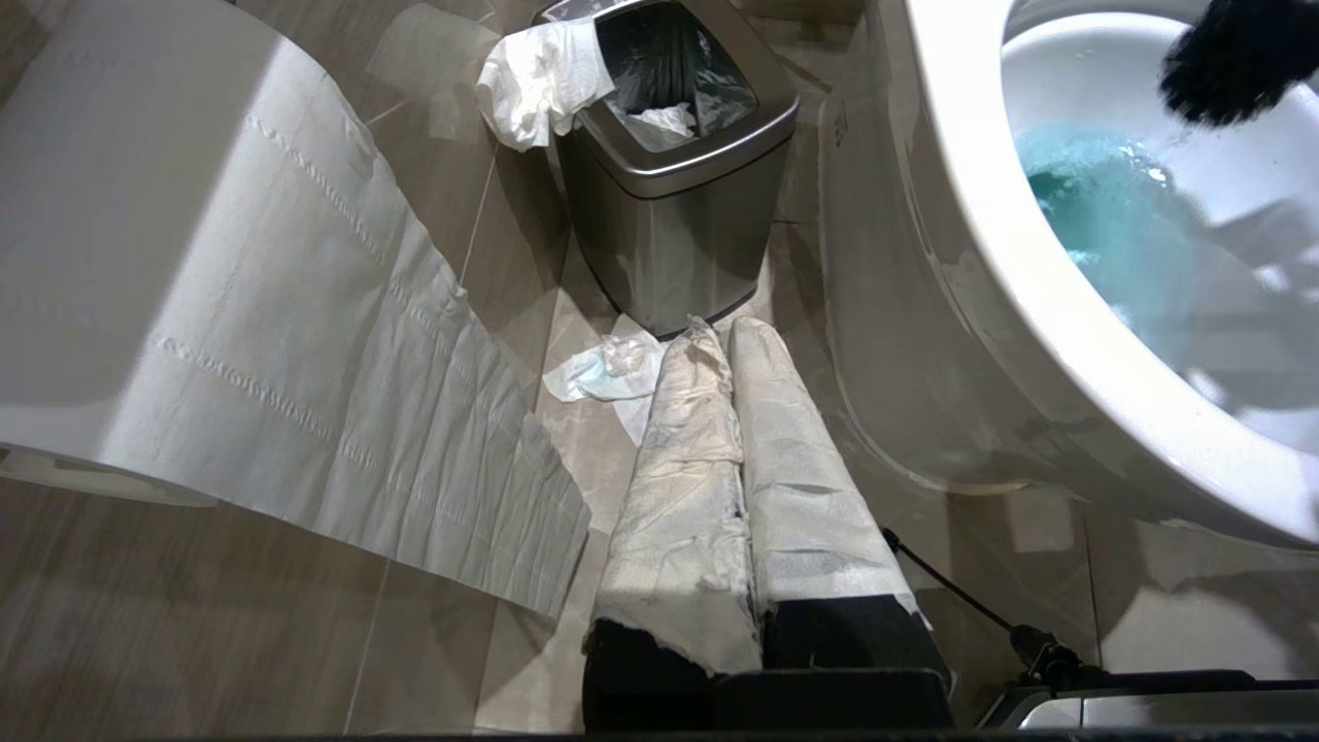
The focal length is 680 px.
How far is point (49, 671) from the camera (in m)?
0.215
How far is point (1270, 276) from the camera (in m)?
0.492
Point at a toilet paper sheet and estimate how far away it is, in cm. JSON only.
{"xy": [259, 310], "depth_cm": 16.0}
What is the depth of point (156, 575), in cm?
25.2
